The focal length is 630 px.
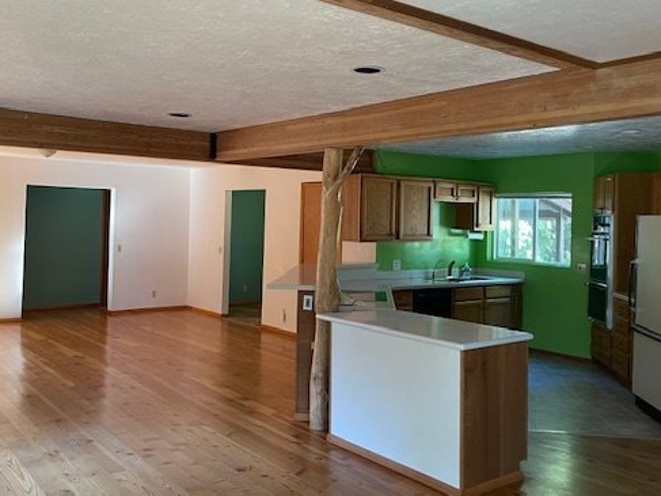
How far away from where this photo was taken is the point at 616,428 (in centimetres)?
501

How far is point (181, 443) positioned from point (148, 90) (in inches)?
95.2

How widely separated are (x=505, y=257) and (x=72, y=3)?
22.4 feet

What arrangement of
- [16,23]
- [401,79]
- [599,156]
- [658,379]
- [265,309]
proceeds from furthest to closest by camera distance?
[265,309]
[599,156]
[658,379]
[401,79]
[16,23]

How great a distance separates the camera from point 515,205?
823 centimetres

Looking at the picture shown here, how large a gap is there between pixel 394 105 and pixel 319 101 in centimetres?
51

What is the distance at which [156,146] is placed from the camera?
5518mm

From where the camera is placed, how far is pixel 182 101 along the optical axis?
14.1 feet

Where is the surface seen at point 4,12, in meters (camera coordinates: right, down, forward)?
(-1.31, -0.95, 2.48)

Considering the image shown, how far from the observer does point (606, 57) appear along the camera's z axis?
293cm

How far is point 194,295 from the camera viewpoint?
34.6 ft

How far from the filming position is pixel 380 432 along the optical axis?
420 centimetres

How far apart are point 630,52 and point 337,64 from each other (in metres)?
1.37

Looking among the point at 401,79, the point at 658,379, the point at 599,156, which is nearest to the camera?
the point at 401,79

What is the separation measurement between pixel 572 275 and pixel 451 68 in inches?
188

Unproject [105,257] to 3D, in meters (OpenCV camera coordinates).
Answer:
(-3.61, 0.15, 10.05)

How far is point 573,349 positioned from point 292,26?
5.95 m

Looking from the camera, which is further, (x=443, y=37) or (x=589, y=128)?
(x=589, y=128)

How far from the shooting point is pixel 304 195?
330 inches

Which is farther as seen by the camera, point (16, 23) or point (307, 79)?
point (307, 79)

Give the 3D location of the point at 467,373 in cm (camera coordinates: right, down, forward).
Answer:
(79, 72, 368)

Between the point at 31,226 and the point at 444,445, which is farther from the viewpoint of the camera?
the point at 31,226

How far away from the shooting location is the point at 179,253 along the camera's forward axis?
10.6 metres
